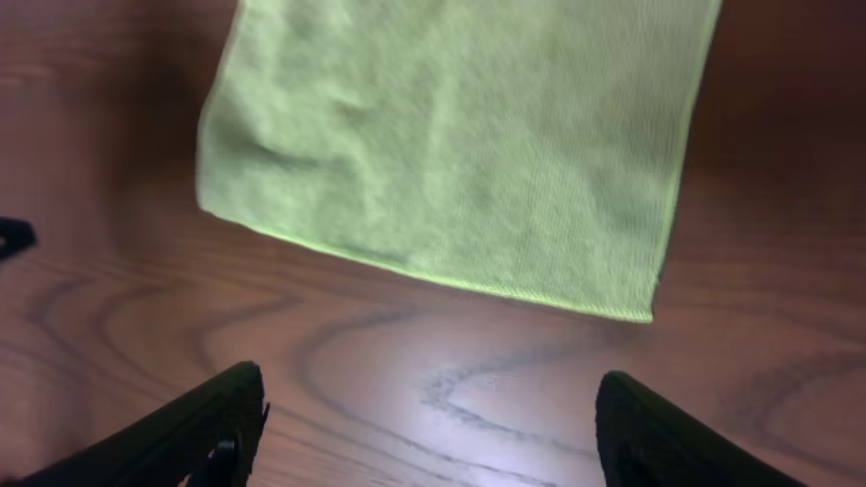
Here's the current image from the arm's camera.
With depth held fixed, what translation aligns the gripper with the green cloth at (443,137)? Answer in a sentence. I'd say 0.6 cm to the right and 2.4 cm up.
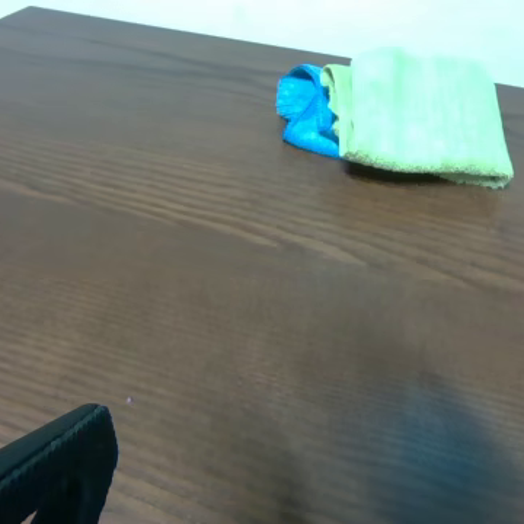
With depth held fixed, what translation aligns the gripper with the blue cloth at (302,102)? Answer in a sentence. I'd say 2.3 cm to the left and 1.3 cm up.
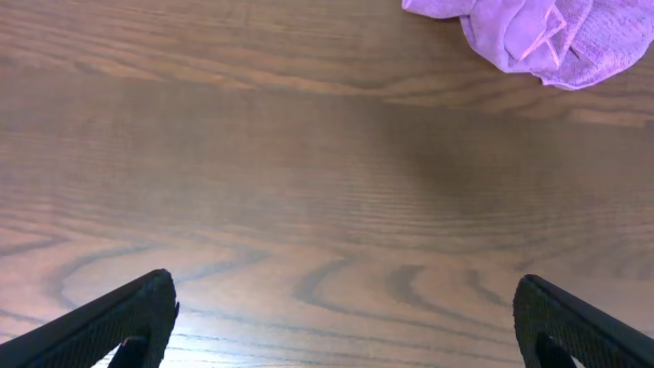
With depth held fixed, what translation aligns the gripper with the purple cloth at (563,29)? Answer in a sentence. I'd say 25.5 cm to the right and 5.5 cm up.
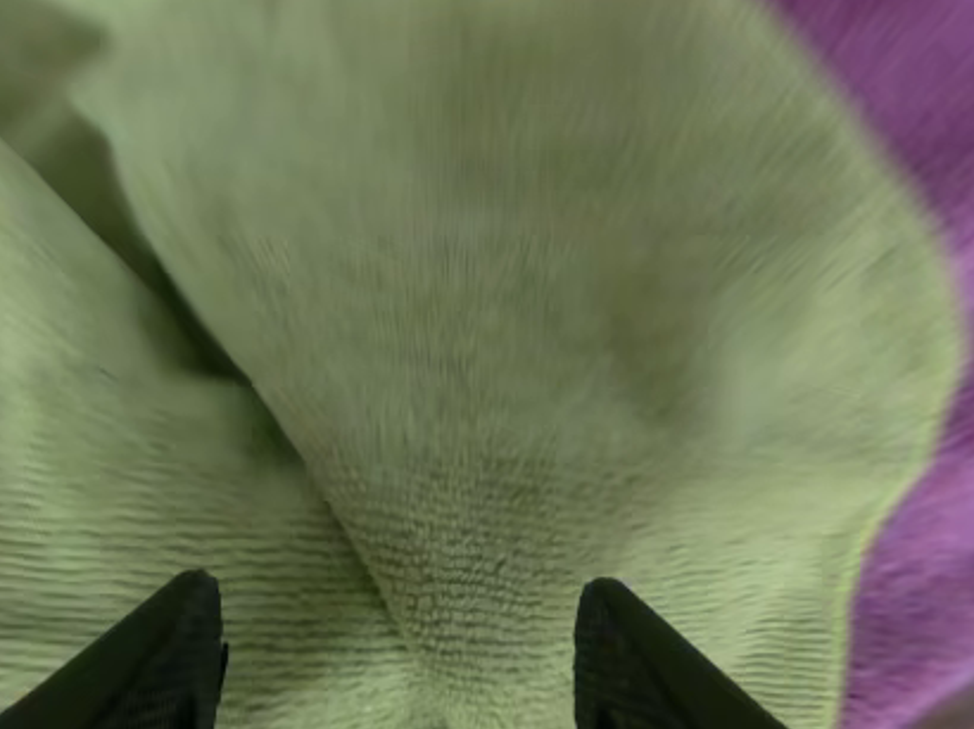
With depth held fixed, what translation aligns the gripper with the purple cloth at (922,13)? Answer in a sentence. I'd say 11.1 cm to the right and 7.0 cm up.
